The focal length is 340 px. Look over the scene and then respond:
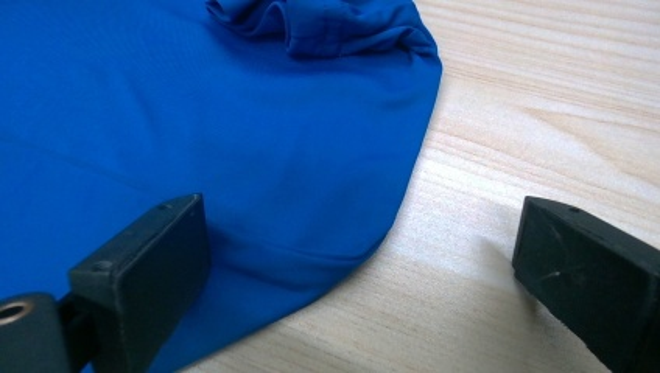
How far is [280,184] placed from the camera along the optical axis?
10.0cm

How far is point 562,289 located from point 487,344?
0.03 metres

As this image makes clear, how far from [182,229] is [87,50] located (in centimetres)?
12.1

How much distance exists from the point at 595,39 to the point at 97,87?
0.21 m

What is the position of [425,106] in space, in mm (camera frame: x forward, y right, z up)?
(115, 33, 27)

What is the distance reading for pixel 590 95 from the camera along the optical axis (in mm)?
132

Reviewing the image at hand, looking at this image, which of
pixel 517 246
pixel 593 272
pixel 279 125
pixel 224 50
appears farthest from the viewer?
pixel 224 50

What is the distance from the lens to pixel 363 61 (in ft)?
0.42

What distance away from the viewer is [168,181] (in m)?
0.10

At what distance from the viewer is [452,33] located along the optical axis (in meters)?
0.15

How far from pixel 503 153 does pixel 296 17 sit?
8.7 cm

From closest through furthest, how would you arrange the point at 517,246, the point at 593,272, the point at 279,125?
the point at 593,272, the point at 517,246, the point at 279,125

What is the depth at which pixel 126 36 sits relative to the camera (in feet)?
0.48

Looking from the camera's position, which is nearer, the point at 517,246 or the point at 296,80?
the point at 517,246

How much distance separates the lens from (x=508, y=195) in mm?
115

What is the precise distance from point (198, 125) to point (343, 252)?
2.62 inches

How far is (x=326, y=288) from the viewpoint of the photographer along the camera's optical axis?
0.288ft

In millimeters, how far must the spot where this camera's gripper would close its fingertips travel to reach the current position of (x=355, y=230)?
21

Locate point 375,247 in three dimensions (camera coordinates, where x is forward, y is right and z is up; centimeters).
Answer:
(9.6, 1.3, -1.8)

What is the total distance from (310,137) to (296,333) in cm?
5.9

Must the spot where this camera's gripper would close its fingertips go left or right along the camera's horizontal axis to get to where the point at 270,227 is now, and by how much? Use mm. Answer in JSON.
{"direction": "left", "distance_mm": 25}

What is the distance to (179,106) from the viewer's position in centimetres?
12.2

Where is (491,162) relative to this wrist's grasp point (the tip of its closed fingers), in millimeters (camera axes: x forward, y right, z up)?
(8, 49, 15)

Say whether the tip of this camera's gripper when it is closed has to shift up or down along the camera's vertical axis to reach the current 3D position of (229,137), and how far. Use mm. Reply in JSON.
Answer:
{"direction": "up", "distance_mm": 22}

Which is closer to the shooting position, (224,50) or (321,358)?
(321,358)

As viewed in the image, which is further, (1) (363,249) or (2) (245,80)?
(2) (245,80)

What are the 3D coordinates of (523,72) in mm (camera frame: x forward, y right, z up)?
(139, 80, 47)
